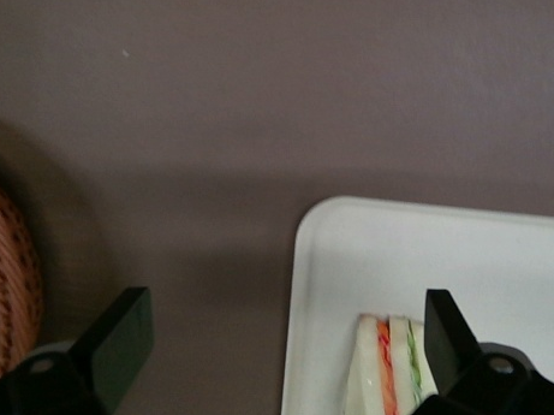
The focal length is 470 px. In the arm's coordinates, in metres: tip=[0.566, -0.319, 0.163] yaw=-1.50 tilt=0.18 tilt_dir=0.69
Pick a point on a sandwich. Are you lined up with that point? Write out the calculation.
Sandwich: pixel (389, 380)
Where the gripper would land: (331, 217)
Offset right in the picture ≈ 0.039 m
Offset up in the picture ≈ -0.099 m
Picture right, in the arm's axes = (cos(yaw), sin(yaw)) = (cos(-1.50), sin(-1.50)) = (0.071, -0.997)
Picture up, in the arm's axes = (-sin(yaw), cos(yaw)) = (0.997, 0.071)
Move = offset right × picture right + offset up × picture up = 0.039 × (0.071, -0.997) + (-0.099) × (0.997, 0.071) = (-0.096, -0.046) m
Target = tip + move = (0.566, -0.319) + (-0.096, -0.046) = (0.470, -0.365) m
Distance to move = √((-0.096)² + (-0.046)²) = 0.106 m
Lined up (within 0.02 m)? 0.106 ≥ 0.02, so no
